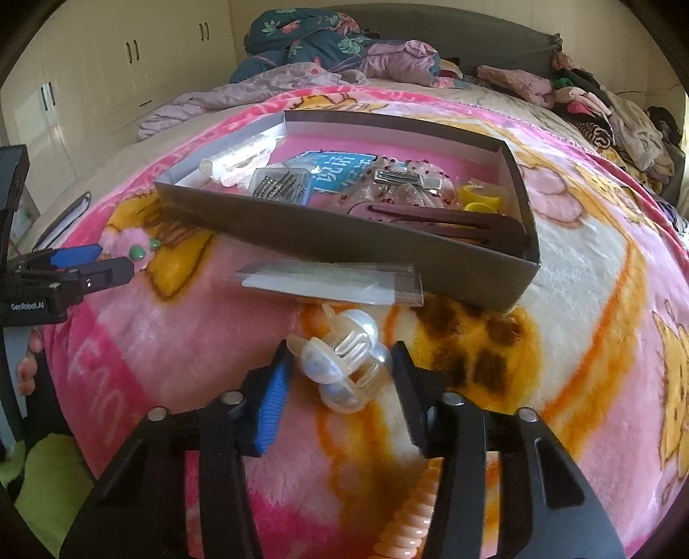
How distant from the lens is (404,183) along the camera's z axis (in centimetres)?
16.9

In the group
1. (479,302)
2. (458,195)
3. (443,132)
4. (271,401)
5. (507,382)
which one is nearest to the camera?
(271,401)

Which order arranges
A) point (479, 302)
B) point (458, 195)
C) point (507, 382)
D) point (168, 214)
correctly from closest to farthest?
point (507, 382), point (479, 302), point (458, 195), point (168, 214)

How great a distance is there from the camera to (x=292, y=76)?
0.74 metres

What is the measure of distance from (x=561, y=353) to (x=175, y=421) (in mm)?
185

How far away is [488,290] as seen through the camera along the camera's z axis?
0.12 m

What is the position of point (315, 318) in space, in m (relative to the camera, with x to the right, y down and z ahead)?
(-0.014, 0.019, 0.140)

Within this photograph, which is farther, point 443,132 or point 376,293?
point 443,132

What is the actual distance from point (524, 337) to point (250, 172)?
25.8 cm

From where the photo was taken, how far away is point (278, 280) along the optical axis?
0.12m

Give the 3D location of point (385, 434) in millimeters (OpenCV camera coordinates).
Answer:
(19, 68, 104)

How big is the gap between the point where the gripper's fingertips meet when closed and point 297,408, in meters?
0.04

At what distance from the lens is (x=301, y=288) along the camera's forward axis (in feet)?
0.37

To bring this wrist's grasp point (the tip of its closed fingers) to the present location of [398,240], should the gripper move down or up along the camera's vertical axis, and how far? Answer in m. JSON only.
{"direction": "up", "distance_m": 0.057}

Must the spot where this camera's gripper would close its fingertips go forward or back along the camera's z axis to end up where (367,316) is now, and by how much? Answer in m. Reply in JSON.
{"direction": "back", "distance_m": 0.018}

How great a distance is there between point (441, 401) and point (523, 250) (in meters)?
0.10

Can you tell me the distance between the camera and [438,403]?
0.244 ft

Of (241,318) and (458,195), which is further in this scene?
(458,195)

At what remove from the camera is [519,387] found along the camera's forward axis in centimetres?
10.5

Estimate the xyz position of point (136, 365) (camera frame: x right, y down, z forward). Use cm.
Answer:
(-13.1, 5.3, 12.5)

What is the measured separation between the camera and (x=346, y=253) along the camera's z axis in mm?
145

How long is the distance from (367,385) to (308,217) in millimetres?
89

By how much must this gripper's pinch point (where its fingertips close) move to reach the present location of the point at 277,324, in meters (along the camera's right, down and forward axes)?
(-0.036, -0.014, 0.009)

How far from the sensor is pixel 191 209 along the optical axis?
0.18m

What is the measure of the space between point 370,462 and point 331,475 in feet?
0.06

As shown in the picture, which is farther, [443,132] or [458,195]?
[443,132]

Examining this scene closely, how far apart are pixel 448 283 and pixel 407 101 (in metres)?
0.57
